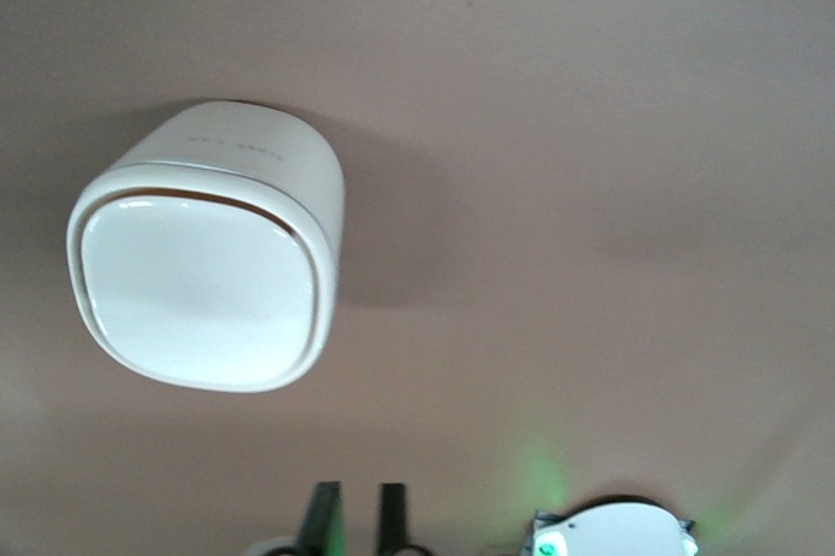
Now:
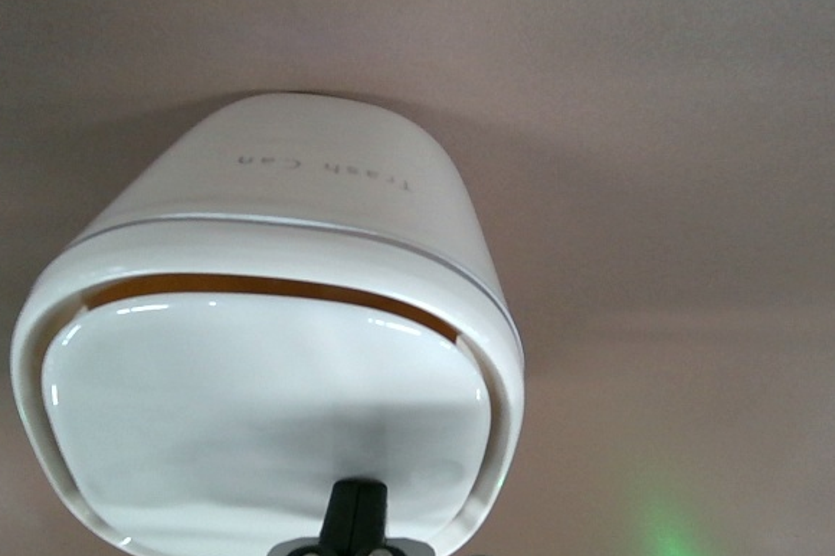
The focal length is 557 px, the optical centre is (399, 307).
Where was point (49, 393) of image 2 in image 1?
[85, 242]
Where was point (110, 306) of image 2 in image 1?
[121, 200]
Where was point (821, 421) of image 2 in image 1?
[613, 353]
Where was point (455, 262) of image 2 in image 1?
[292, 193]
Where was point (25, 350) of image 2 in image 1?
[77, 224]
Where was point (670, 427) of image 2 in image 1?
[506, 352]
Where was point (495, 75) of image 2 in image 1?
[360, 97]
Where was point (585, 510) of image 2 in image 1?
[454, 421]
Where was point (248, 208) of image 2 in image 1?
[190, 160]
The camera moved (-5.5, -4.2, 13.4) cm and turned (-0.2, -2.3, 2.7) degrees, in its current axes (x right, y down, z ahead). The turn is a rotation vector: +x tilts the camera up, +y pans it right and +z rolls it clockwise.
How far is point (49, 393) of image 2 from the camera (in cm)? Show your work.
Same point in image 1: (85, 242)
Lens distortion: small
Without the rotation = (85, 242) rotated by (0.2, 2.3, -2.7) degrees = (111, 255)
Disparity in y = 255 − 393 = -138 px
Pixels from centre = 255 − 307 = -52 px
Depth = (focal length × move down − pixels from centre × move ahead) ÷ disparity = (557 × (-4.2) − (-52) × 13.4) ÷ (-138) = (-2339.4 − (-696.8)) ÷ (-138) = -1642.6 ÷ (-138) = 11.9 cm
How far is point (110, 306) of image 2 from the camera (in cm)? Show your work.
Same point in image 1: (121, 200)
Lens distortion: small
Without the rotation = (121, 200) rotated by (0.2, 2.3, -2.7) degrees = (144, 212)
Disparity in y = 212 − 306 = -94 px
Pixels from centre = 212 − 307 = -95 px
Depth = (focal length × move down − pixels from centre × move ahead) ÷ disparity = (557 × (-4.2) − (-95) × 13.4) ÷ (-94) = (-2339.4 − (-1273)) ÷ (-94) = -1066.4 ÷ (-94) = 11.3 cm
